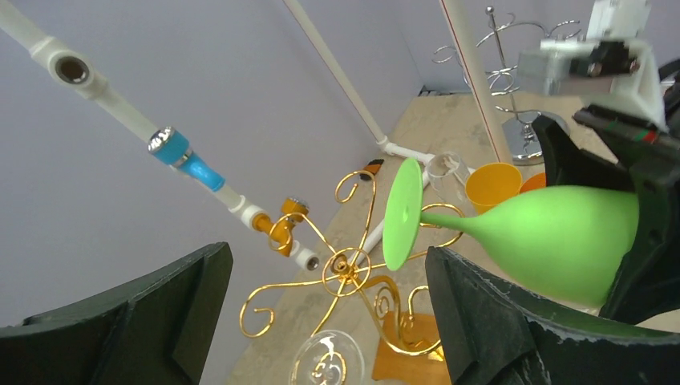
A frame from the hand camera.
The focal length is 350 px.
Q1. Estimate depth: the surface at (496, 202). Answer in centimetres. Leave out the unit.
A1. 57.8

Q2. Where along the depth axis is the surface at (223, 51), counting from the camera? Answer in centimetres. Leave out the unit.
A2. 66.4

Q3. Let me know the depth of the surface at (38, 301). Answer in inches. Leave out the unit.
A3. 20.8

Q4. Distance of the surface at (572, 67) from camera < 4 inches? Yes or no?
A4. no

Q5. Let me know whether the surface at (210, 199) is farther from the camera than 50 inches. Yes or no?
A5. no

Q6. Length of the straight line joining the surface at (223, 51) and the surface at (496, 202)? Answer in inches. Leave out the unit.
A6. 22.6

